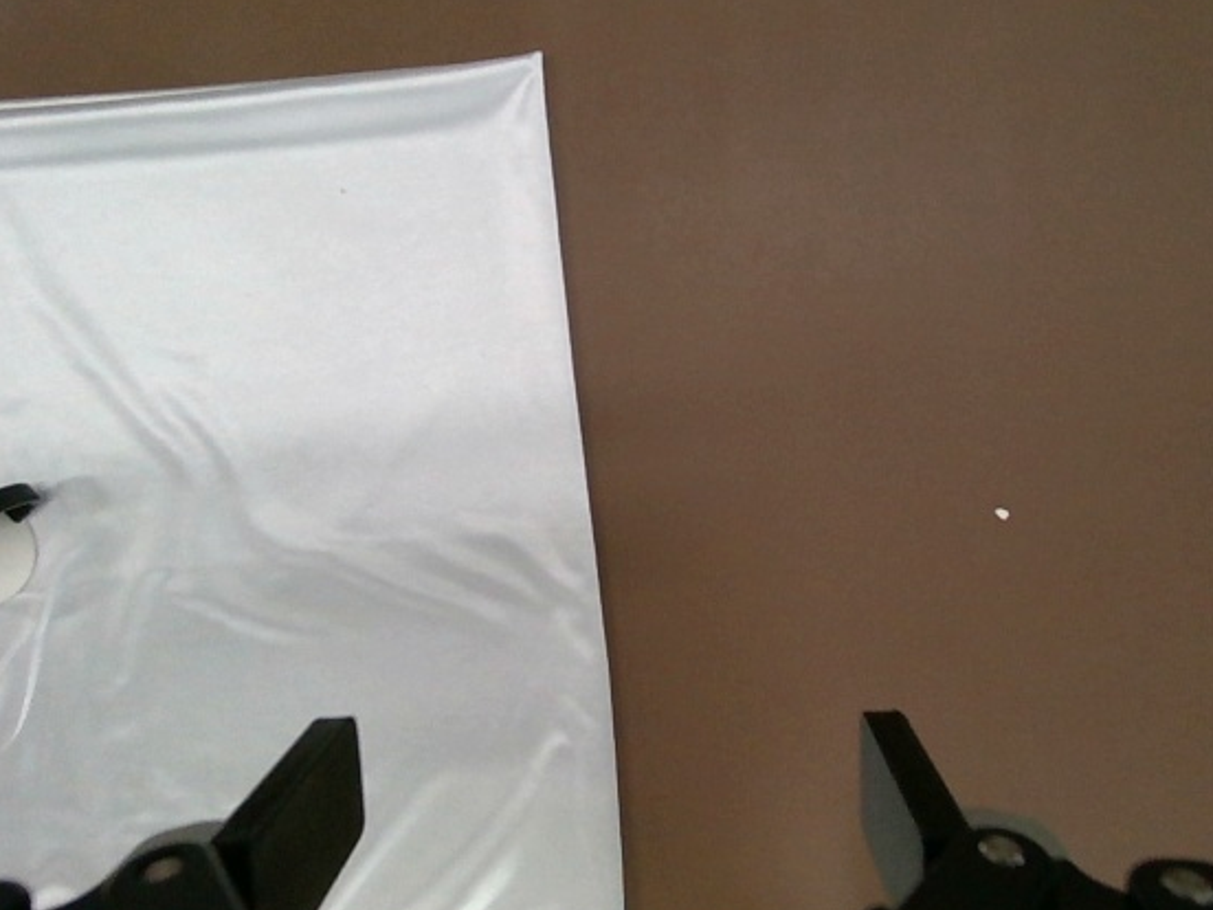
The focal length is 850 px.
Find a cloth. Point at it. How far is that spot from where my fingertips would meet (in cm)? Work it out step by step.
Where the fingertips would meet: at (613, 724), depth ≈ 16.4 cm
Cloth: at (264, 343), depth ≈ 60.5 cm
Forward = object depth - fingertip depth = 60.5 - 16.4 = 44.1 cm
Right of the fingertips ≈ -27.8 cm
Down from the fingertips ≈ -11.0 cm
Straight-line distance = sqrt(forward^2 + right^2 + down^2) = sqrt(44.1^2 + (-27.8)^2 + (-11.0)^2) = 53.3 cm
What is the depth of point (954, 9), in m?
0.580
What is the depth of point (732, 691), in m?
0.640
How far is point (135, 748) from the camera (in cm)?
64.2
